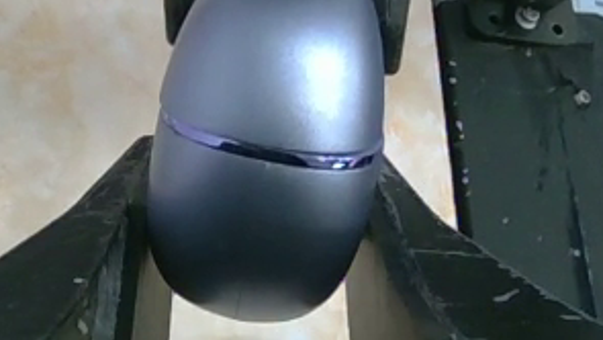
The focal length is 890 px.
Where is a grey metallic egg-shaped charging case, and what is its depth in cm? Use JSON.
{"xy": [268, 72], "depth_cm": 9.7}
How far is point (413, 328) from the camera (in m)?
0.077
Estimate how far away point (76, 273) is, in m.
0.088
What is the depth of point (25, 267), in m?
0.091
